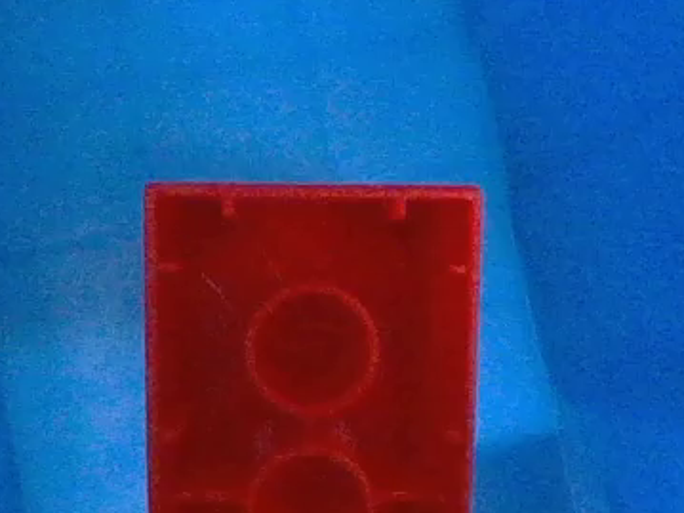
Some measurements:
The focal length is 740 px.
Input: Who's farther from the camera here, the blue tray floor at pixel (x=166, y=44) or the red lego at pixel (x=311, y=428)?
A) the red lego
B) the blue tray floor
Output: B) the blue tray floor
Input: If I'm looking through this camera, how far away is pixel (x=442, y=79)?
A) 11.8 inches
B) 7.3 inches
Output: B) 7.3 inches
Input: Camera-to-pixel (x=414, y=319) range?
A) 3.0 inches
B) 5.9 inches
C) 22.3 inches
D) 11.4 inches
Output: A) 3.0 inches
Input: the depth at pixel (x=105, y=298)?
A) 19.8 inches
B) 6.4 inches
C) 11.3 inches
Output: B) 6.4 inches
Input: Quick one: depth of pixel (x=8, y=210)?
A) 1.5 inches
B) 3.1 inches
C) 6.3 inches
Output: C) 6.3 inches
